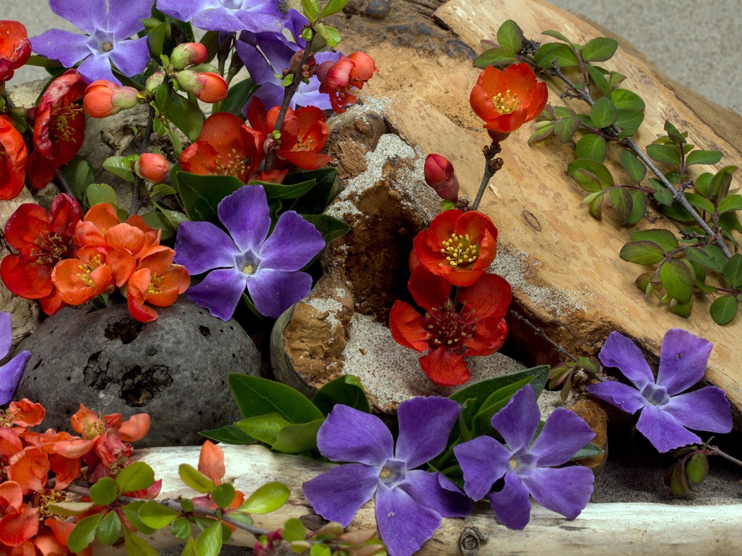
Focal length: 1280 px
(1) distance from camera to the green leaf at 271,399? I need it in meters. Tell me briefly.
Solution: The camera is 0.360 m from the green leaf at 271,399.
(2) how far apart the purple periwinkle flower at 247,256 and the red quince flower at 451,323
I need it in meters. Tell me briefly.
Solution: Around 0.067 m, point to point.
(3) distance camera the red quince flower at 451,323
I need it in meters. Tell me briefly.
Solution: Somewhere near 0.385 m.
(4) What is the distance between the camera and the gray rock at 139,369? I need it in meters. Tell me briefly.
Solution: Depth: 0.383 m.
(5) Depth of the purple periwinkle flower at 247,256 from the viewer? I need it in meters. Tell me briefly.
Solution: Its depth is about 0.402 m.
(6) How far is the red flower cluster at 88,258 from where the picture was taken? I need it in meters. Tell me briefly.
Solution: Close to 0.382 m.
